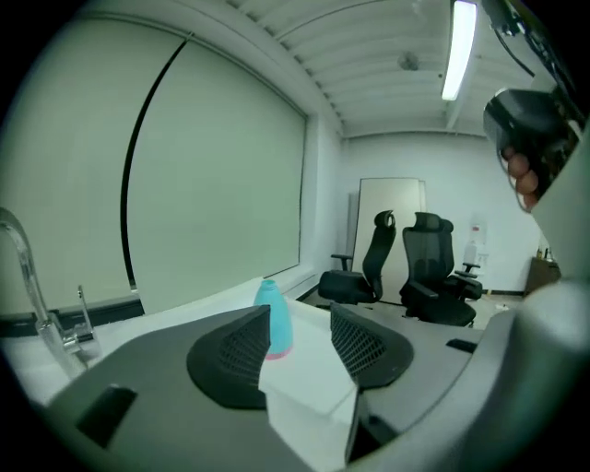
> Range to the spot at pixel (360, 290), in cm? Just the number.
105.0
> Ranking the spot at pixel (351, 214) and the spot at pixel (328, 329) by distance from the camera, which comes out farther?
spot at pixel (351, 214)
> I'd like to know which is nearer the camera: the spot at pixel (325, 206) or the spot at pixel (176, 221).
spot at pixel (176, 221)
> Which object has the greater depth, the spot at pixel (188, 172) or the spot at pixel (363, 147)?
spot at pixel (363, 147)
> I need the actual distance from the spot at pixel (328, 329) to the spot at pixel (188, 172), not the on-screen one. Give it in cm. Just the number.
115.5
